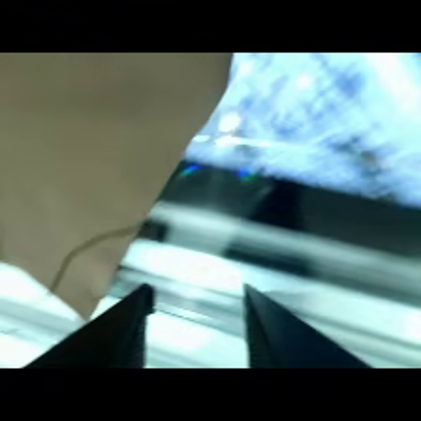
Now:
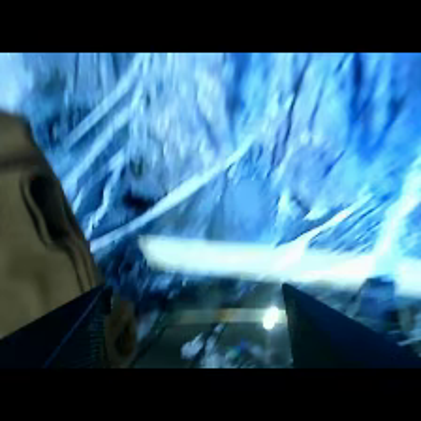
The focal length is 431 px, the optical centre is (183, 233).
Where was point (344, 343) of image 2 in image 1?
on the gripper
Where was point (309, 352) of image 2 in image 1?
on the gripper
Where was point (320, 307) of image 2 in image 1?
on the gripper
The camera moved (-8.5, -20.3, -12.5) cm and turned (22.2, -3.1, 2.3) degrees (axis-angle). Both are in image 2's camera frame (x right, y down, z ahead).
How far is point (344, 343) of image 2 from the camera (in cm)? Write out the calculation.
Same point in image 1: it moves with the camera, so can't triangulate
Depth: about 11.7 cm
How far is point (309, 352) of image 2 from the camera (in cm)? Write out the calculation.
Same point in image 1: it moves with the camera, so can't triangulate
Depth: about 13.9 cm
